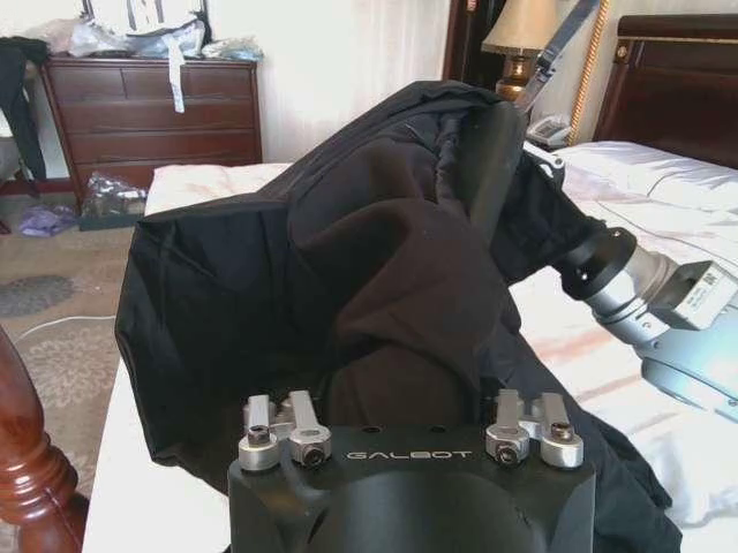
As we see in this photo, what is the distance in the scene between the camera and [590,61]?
2.383 metres

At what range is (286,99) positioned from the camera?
3.466 m

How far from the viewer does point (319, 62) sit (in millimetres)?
3427

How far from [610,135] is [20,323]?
282.0 centimetres

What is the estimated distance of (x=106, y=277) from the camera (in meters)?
2.185

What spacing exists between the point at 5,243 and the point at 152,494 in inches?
102.65

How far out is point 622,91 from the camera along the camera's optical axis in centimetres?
218.6

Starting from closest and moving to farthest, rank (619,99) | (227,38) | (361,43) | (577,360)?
(577,360) → (619,99) → (227,38) → (361,43)

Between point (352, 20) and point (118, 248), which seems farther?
point (352, 20)

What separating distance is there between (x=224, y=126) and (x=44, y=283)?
1.442m

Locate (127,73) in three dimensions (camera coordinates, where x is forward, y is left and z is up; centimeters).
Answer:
(261.7, 141.4, 121.8)

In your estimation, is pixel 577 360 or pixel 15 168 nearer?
pixel 577 360

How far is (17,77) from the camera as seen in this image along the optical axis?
219.9 centimetres

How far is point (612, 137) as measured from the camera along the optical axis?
7.439ft

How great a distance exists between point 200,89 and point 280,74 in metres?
0.781

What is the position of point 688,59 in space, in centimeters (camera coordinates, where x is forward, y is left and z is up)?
(189.0, -133.2, 93.7)

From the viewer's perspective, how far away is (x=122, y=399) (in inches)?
26.44

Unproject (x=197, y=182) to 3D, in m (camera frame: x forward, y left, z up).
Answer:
(1.486, 0.568, 0.328)

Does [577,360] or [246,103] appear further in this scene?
[246,103]

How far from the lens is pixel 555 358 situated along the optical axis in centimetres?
79.1

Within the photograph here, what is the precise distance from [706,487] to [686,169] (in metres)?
1.498

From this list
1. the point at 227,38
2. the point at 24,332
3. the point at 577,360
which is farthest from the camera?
the point at 227,38

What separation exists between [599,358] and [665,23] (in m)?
1.893
